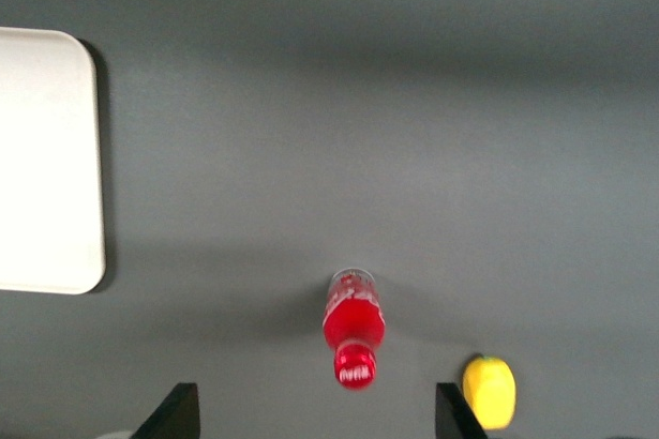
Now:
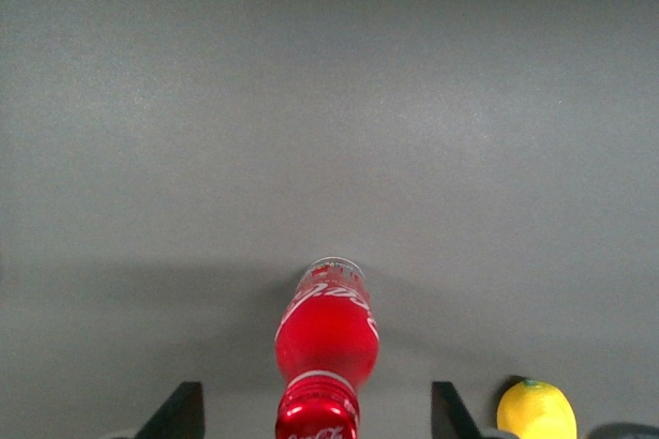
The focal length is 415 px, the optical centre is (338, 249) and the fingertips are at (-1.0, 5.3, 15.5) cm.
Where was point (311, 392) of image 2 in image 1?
[351, 350]
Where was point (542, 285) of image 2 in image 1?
[497, 290]
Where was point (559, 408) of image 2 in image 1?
[505, 375]
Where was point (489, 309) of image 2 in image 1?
[459, 306]
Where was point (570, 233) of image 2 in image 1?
[518, 255]
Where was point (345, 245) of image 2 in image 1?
[362, 259]
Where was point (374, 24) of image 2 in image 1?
[382, 102]
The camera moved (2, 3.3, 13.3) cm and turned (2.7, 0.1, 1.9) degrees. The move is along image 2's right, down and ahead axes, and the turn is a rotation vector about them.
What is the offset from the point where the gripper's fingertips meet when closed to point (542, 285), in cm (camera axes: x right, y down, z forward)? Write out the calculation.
Same point in image 1: (497, 290)
Lens distortion: small
Without the rotation = (497, 290) rotated by (-2.7, -0.1, -1.9) degrees = (499, 304)
Parallax in x = 499 - 542 = -43 px
Pixels from centre = 499 - 338 = 161 px
Depth = (focal length * move right - pixels from centre * move ahead) / parallax = (415 * 2 - 161 * 13.3) / (-43) = (830 - 2141.3) / (-43) = -1311.3 / (-43) = 30.5 cm
Right of the camera ≈ 15.2 cm
Down from the camera ≈ 2.6 cm
Offset = (right, down, depth) - fingertips = (15.2, 2.6, 30.5) - (-1.0, 5.3, 15.5) = (16.2, -2.7, 15.0) cm
Would closing now pinch that exact spot? no
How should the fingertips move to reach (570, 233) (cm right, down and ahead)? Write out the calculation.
Same point in image 1: (518, 255)
Lens distortion: small
Without the rotation = (518, 255) rotated by (-2.7, -0.1, -1.9) degrees = (518, 269)
Parallax in x = 518 - 570 = -52 px
Pixels from centre = 518 - 338 = 180 px
Depth = (focal length * move right - pixels from centre * move ahead) / parallax = (415 * 2 - 180 * 13.3) / (-52) = (830 - 2394) / (-52) = -1564 / (-52) = 30.1 cm
Right of the camera ≈ 17.1 cm
Down from the camera ≈ -1.2 cm
Offset = (right, down, depth) - fingertips = (17.1, -1.2, 30.1) - (-1.0, 5.3, 15.5) = (18.1, -6.5, 14.6) cm
Would closing now pinch that exact spot? no
